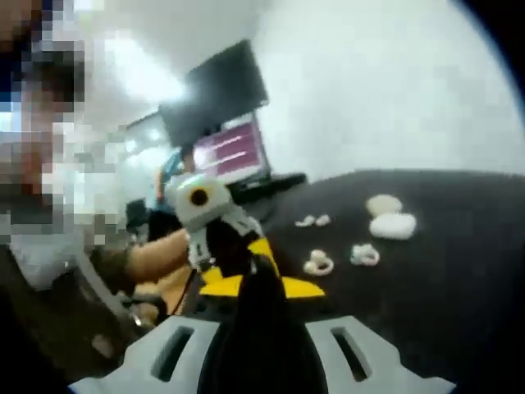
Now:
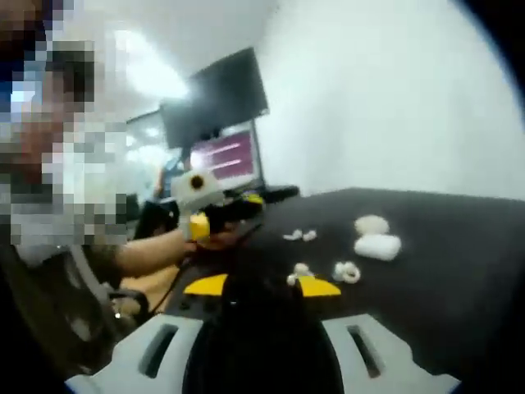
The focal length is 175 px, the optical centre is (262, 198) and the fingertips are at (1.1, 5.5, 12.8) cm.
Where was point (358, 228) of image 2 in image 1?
[371, 209]
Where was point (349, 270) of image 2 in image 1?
[367, 252]
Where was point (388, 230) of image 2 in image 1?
[401, 209]
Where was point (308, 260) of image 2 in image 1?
[324, 246]
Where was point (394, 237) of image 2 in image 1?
[409, 216]
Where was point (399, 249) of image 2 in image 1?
[415, 227]
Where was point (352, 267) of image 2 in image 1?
[370, 249]
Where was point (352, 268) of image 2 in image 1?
[370, 249]
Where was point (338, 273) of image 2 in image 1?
[356, 257]
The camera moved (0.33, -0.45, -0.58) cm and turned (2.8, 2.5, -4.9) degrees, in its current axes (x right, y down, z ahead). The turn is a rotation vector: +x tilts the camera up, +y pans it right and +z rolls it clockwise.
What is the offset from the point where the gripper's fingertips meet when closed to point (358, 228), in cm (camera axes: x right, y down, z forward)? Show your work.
Same point in image 1: (371, 209)
Lens distortion: too large to triangulate
Depth ≈ 23.6 cm
Right of the camera ≈ 14.8 cm
Down from the camera ≈ 4.7 cm
From the fingertips = (right, down, depth) − fingertips = (14.8, 4.7, 23.6) − (1.1, 5.5, 12.8) = (13.7, -0.8, 10.8) cm
Between the fingers? no
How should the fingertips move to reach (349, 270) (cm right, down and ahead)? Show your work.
Same point in image 1: (367, 252)
Lens distortion: too large to triangulate
Depth ≈ 15.0 cm
Right of the camera ≈ 8.8 cm
Down from the camera ≈ 7.3 cm
From the fingertips = (right, down, depth) − fingertips = (8.8, 7.3, 15.0) − (1.1, 5.5, 12.8) = (7.7, 1.8, 2.2) cm
Between the fingers? no
